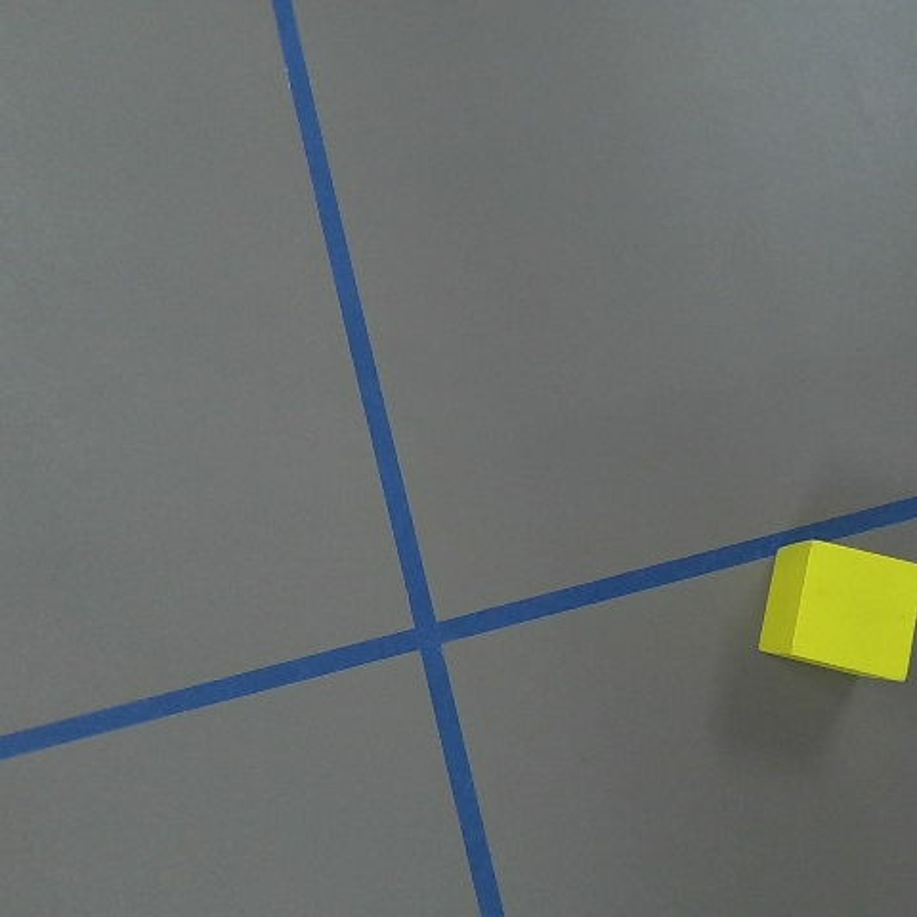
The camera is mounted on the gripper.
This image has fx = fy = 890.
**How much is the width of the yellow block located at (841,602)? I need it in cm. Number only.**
6.1

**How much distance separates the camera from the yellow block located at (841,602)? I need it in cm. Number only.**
36.8

